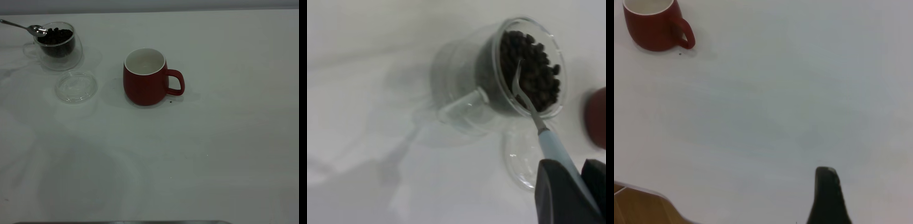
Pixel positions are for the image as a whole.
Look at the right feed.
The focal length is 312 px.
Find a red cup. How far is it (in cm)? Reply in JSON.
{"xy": [653, 18], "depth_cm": 50.2}
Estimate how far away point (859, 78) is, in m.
0.58
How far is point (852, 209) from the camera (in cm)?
45.6
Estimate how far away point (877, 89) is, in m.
0.57
